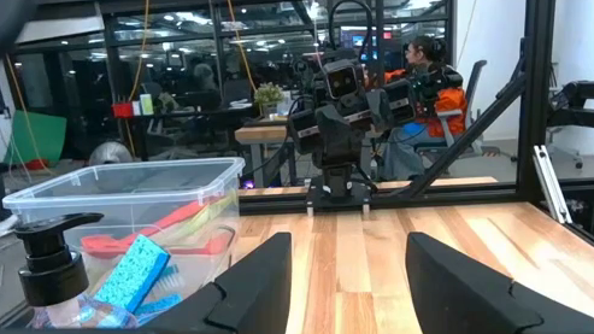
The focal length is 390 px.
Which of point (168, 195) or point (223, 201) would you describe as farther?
point (223, 201)

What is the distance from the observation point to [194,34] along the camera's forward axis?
4840 millimetres

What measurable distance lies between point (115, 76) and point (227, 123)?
186.8 centimetres

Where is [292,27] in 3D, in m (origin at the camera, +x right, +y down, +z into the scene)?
(-0.050, -1.634, 4.657)

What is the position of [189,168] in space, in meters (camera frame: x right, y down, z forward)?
(-0.162, 0.003, 0.603)

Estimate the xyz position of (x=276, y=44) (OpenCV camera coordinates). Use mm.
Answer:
(-236, -1447, 4696)

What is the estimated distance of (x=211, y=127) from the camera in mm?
4198

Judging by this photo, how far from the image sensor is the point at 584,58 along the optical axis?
10.520 ft

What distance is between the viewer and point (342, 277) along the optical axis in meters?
0.505

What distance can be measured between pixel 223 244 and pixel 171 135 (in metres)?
3.931

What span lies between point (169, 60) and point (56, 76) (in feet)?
5.079

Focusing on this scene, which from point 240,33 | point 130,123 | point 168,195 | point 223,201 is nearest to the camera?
point 168,195

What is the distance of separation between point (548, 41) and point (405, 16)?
164.60 inches

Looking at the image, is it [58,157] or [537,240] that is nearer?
[537,240]

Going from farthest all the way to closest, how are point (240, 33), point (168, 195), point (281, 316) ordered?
point (240, 33) > point (168, 195) > point (281, 316)

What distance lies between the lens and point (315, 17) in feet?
14.697

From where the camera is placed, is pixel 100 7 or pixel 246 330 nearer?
pixel 246 330

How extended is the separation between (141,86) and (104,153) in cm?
128.1

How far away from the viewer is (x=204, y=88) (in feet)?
15.969

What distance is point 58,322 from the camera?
0.222 meters

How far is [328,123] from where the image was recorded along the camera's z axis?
1.888 feet

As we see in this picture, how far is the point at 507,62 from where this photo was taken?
11.807 feet

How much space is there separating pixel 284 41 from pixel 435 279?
483.7cm
